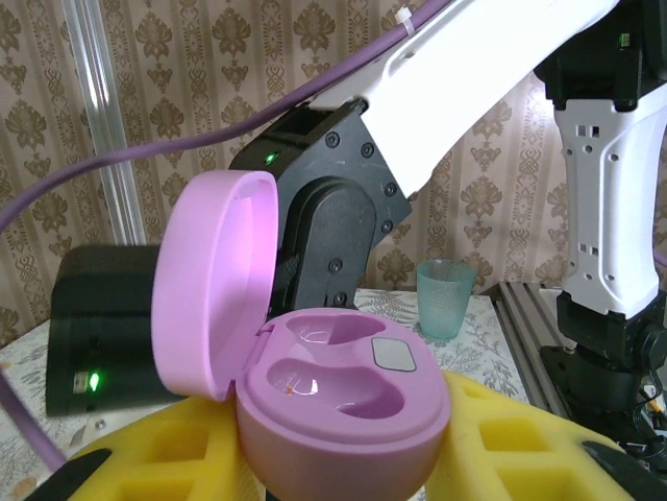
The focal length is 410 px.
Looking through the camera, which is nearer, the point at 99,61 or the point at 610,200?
the point at 610,200

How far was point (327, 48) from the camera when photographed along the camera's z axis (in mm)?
652

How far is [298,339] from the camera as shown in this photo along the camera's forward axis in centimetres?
9.2

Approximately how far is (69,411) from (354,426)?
142 mm

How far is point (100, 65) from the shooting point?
27.98 inches

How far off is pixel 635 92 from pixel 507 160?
0.415m

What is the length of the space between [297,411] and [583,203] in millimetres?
340

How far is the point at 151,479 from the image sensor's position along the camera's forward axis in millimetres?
62

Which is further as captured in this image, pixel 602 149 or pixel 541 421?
pixel 602 149

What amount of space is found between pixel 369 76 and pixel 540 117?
0.557 m

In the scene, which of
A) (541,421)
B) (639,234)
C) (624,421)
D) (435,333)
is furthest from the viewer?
(435,333)

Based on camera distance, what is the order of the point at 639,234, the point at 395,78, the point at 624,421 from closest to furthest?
the point at 395,78, the point at 639,234, the point at 624,421

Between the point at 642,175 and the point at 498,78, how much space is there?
182 mm

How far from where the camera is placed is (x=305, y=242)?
0.160 meters

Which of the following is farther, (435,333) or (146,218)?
(146,218)

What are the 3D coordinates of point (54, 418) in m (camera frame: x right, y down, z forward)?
(-0.110, 0.065, 0.156)

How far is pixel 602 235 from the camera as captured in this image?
13.11 inches

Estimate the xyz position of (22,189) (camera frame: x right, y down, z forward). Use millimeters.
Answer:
(-480, -94, 613)

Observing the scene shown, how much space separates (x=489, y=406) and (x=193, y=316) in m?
0.058

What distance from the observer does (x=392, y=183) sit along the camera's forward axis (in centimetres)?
18.7

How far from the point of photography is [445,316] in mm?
549

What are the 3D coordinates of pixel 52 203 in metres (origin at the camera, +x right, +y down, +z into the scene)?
(-0.471, -0.080, 0.665)

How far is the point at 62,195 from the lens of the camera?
683 millimetres
